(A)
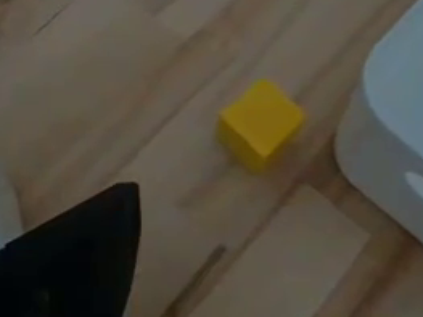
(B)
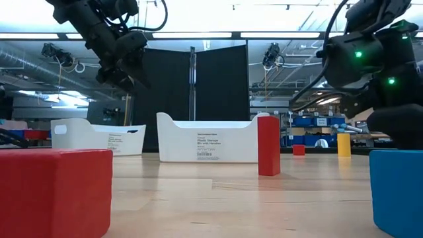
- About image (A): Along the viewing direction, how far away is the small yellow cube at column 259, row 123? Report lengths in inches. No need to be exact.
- 9 inches.
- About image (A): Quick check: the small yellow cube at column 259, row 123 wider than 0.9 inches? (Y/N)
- Y.
